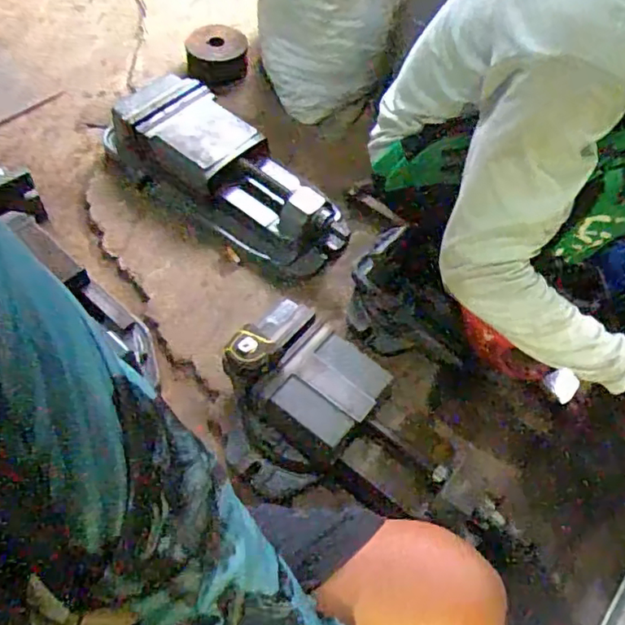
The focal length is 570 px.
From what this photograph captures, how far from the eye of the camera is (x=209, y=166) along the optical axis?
1201 millimetres

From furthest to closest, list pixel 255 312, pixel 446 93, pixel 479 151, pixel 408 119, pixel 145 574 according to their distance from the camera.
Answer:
pixel 255 312, pixel 408 119, pixel 446 93, pixel 479 151, pixel 145 574

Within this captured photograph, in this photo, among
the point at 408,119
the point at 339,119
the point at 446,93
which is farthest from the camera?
the point at 339,119

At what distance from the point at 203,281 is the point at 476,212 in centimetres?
70.1

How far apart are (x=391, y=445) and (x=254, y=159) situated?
0.687 m

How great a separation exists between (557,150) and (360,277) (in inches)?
22.06

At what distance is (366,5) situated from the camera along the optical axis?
1.228 metres

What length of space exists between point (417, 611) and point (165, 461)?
263 millimetres

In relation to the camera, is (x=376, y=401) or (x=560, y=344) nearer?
(x=560, y=344)

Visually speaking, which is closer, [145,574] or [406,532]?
[145,574]

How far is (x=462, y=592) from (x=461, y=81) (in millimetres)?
580

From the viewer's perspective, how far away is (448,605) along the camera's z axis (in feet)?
1.489

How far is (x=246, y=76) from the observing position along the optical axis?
150.9 cm

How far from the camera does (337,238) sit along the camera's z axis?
1.183 meters

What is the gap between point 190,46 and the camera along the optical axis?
152.0cm

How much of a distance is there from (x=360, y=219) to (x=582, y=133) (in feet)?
2.482

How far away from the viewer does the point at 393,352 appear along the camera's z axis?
1098 millimetres

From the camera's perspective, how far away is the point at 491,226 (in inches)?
26.36

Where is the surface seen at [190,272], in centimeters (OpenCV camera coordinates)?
(-26.3, -8.7, 124.1)

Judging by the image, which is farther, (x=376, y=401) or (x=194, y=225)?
(x=194, y=225)

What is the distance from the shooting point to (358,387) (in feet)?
2.912

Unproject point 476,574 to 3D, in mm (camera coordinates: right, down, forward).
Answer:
(137, 219, 480)

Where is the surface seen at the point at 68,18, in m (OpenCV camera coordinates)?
(-0.708, -0.855, 1.666)
